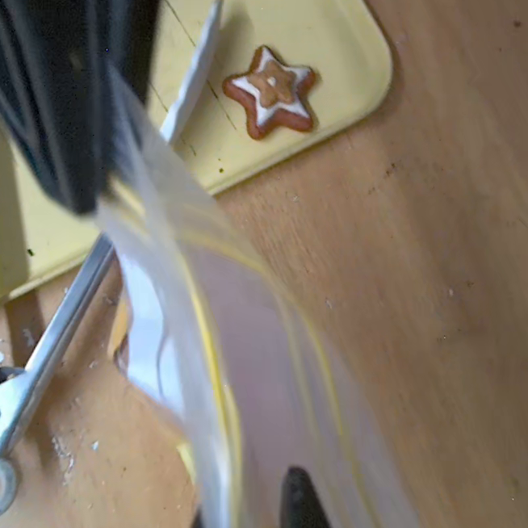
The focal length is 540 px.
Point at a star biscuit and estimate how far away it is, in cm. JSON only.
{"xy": [274, 92], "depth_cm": 29.1}
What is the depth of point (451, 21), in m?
0.334
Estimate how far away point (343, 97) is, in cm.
31.0
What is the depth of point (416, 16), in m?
0.332
